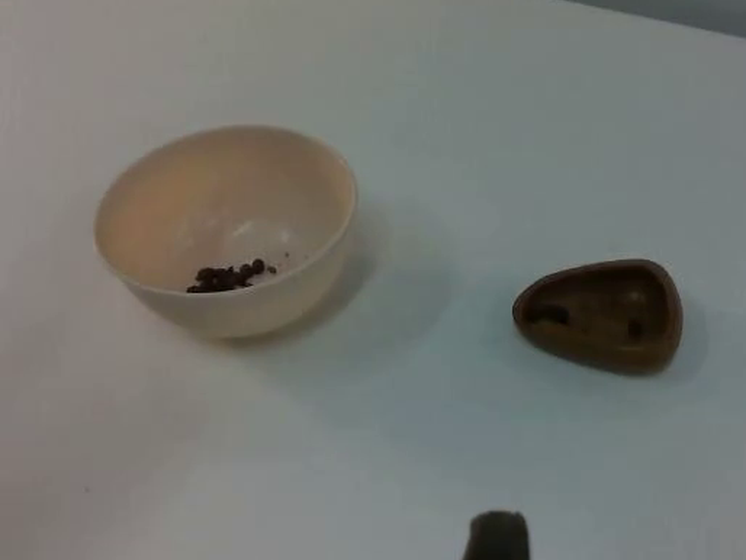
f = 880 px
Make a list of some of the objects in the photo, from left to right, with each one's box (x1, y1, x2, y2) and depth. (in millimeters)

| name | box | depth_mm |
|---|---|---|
| cream bowl | [94, 126, 357, 338] | 561 |
| brown wooden bowl | [512, 260, 682, 374] | 517 |

